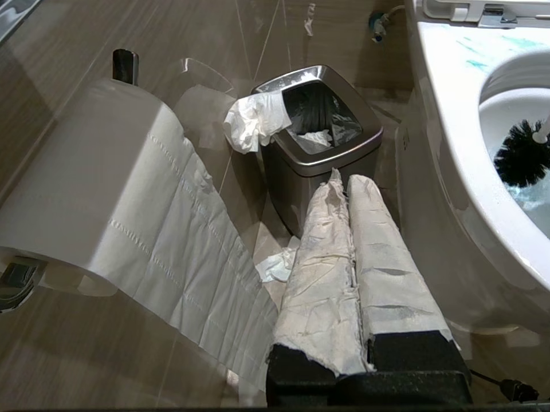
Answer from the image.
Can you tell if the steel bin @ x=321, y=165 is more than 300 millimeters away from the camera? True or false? True
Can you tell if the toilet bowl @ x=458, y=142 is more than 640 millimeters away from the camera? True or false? False
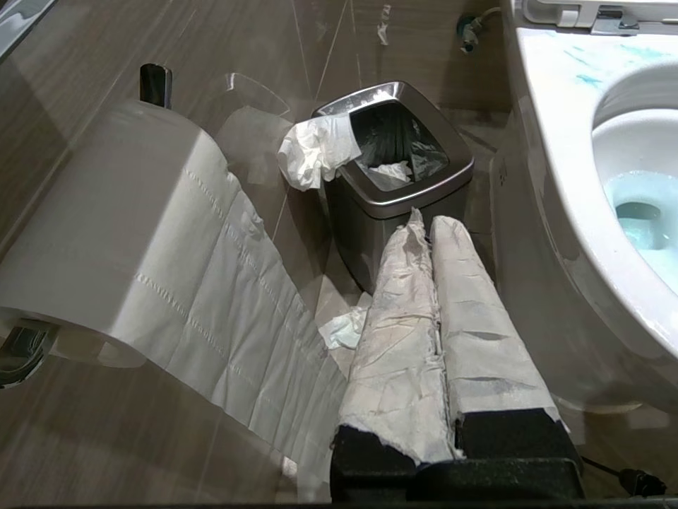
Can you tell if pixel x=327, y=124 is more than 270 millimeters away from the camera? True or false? True
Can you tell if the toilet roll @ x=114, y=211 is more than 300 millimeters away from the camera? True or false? False
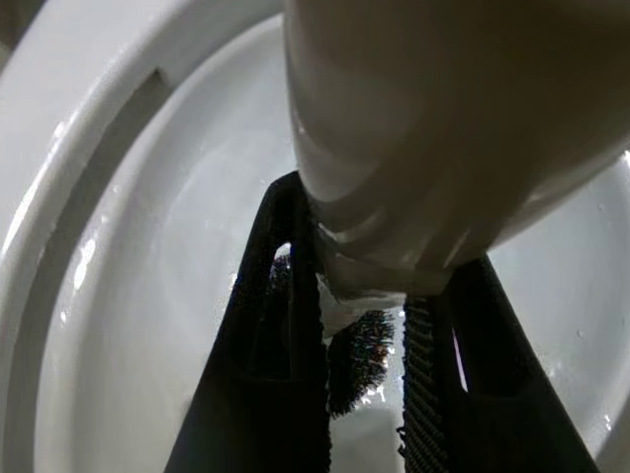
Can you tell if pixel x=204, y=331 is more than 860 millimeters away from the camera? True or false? False
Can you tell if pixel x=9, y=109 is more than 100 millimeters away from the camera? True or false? True
